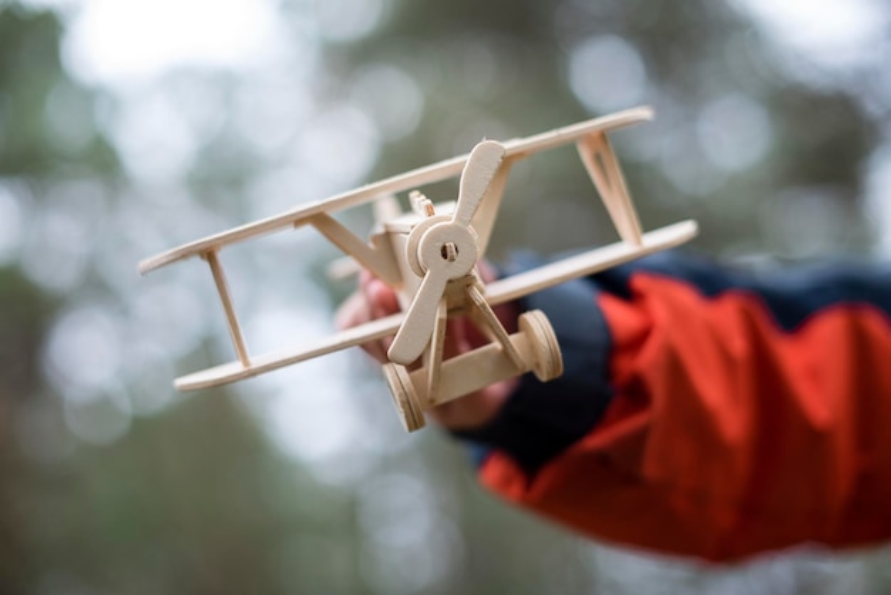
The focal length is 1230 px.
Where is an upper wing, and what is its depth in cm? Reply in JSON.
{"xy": [400, 184], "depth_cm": 46.3}
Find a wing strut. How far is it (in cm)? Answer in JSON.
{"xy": [228, 306], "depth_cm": 48.1}
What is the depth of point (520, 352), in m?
0.46
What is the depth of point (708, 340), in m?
0.63
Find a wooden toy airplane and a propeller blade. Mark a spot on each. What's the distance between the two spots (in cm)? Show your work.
Wooden toy airplane: pixel (443, 269), depth ~ 42.7 cm
Propeller blade: pixel (419, 319), depth ~ 42.9 cm
Gap in the image plane ~ 1.9 cm
Depth gap = 42.9 - 42.7 = 0.2 cm
Straight-line distance = sqrt(gap in the image plane**2 + depth gap**2) = sqrt(1.9**2 + 0.2**2) = 1.9 cm
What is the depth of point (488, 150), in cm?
42.6
